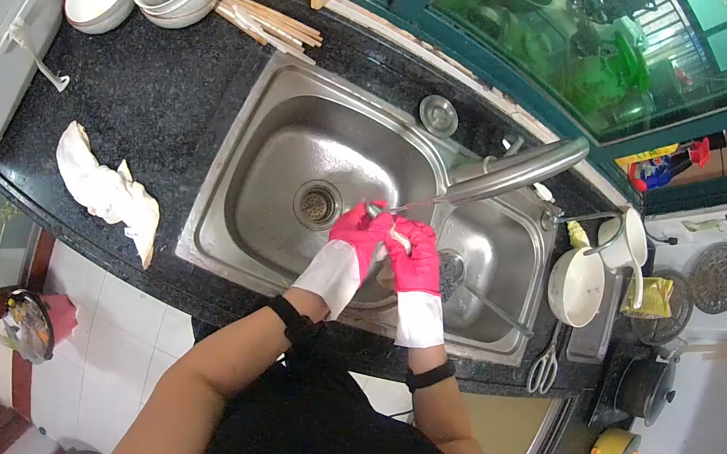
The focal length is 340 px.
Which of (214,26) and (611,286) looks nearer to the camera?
(214,26)

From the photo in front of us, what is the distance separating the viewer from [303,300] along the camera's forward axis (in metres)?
0.373

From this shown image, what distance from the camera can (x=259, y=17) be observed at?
48.0 centimetres

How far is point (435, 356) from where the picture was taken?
1.395 ft

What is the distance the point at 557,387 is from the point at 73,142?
1.188m

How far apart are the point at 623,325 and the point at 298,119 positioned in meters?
1.131

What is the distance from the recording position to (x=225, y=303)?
463 millimetres

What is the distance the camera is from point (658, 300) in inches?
26.89

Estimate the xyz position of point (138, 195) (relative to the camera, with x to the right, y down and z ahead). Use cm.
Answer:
(-33.3, -3.8, 41.1)

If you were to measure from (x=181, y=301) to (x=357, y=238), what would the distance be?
0.284 m

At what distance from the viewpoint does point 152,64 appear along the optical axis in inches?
17.01

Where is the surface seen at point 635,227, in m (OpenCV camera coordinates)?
(0.729, 0.024, 0.677)

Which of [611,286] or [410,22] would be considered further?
[611,286]

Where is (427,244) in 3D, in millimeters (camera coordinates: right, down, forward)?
(90, 25, 462)

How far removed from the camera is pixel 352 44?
0.532m

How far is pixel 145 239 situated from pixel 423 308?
1.352 ft

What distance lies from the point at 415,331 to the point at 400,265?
9.3cm

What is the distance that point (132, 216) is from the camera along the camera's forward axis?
16.17 inches

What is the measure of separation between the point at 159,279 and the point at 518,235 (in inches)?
35.80

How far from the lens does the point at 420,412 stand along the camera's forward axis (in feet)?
1.330
